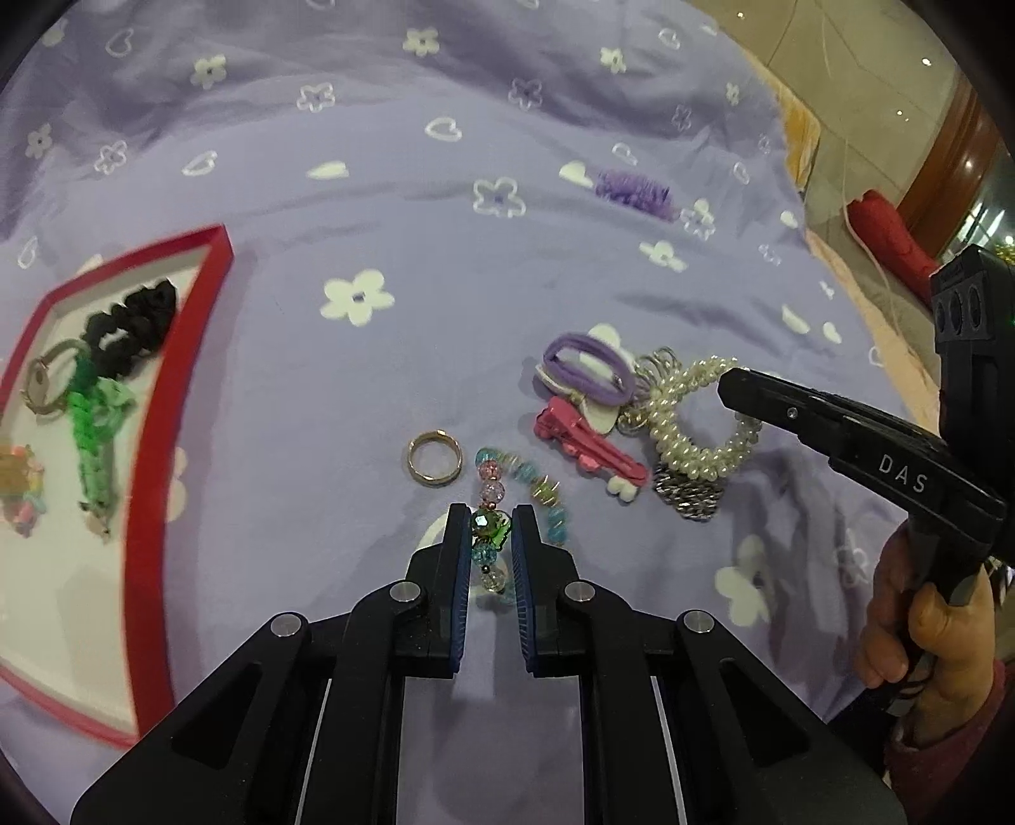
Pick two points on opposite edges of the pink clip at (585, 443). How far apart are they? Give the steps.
Actual span ≈ 5.8 cm
Opposite edges: (541, 410), (642, 486)
Span in the image = √((642 - 541)² + (486 - 410)²) = 126 px
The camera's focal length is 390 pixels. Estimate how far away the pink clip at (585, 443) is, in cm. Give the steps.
Distance = focal length × actual span / span in the image = 390 × 5.8 / 126 = 18.0 cm
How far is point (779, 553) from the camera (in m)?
0.149
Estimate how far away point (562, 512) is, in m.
0.159
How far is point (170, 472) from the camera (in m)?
0.132
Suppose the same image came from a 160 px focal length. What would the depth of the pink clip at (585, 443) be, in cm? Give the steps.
Distance = focal length × actual span / span in the image = 160 × 5.8 / 126 = 7.4 cm
